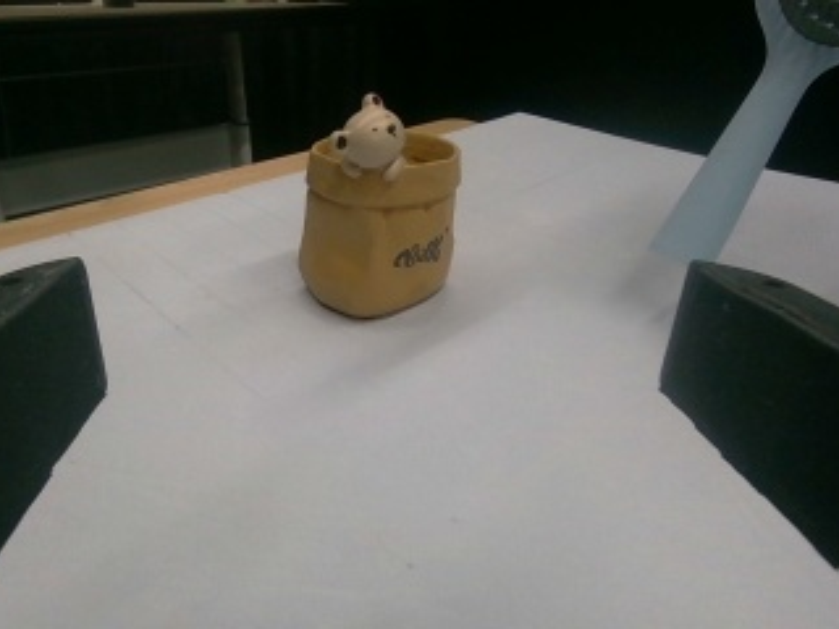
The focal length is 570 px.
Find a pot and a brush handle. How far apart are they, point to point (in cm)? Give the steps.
Pot: pixel (384, 237), depth ≈ 26.8 cm
Brush handle: pixel (745, 145), depth ≈ 26.5 cm
Gap across the image ≈ 17.5 cm
Depth gap = 26.8 − 26.5 = 0.3 cm
Distance = √(gap across the image² + depth gap²) = √(17.5² + 0.3²) = 17.5 cm
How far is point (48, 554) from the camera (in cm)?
17.5
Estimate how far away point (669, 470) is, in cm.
20.8
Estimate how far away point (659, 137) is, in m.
0.660
